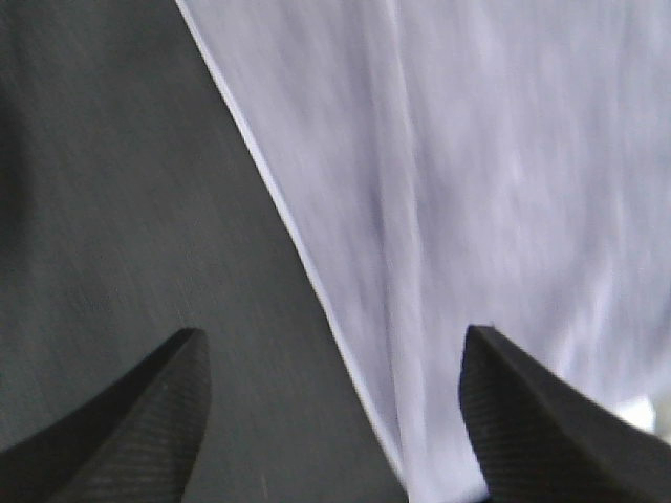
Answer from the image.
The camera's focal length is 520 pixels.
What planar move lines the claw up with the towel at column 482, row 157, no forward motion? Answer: right: 8.9cm / up: 0.5cm
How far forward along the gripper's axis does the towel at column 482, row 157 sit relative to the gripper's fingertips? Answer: 19.2cm
